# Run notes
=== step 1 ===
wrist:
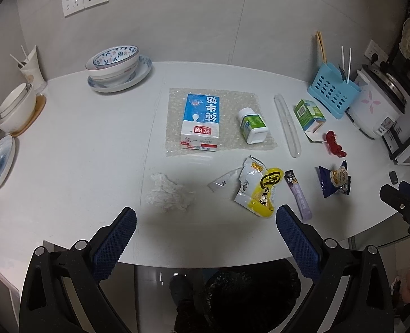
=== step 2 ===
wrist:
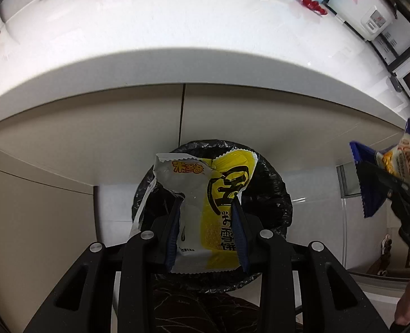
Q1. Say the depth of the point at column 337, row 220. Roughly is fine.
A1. 41 inches.

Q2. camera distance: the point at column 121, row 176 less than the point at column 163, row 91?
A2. No.

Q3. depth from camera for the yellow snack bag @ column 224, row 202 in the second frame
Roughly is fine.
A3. 5 inches.

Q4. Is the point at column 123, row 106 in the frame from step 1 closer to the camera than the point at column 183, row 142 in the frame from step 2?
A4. No.

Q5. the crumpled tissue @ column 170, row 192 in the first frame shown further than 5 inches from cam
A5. Yes.

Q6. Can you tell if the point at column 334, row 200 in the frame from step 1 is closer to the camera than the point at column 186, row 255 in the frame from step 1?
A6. No.

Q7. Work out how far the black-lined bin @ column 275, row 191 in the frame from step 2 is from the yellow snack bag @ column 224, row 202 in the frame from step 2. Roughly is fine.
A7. 9 inches.

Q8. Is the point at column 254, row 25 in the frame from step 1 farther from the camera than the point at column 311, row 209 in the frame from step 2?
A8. No.

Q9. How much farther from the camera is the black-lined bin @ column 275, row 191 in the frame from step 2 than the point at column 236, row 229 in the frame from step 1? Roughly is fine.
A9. 2 inches.

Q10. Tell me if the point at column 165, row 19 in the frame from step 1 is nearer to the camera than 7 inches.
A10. No.

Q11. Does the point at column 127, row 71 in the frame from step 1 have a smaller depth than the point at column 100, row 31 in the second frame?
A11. No.

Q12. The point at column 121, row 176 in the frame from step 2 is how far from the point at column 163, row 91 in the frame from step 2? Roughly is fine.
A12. 19 inches.

